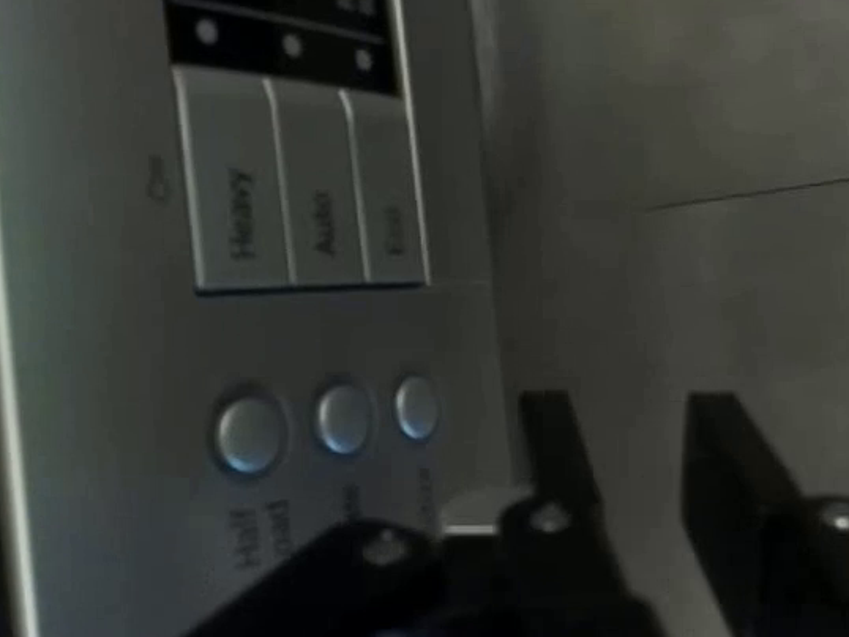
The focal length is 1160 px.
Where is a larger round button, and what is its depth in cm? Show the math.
Location: (251, 418)
Edges: (249, 396), (249, 475)
Span in the image = 475 − 396 = 79 px
Real span ≈ 1.0 cm
Depth = focal length × real span / span in the image = 1160 × 1.0 / 79 = 14.7 cm
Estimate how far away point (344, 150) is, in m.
0.168
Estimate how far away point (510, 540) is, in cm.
12.5
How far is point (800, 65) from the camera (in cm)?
89.2
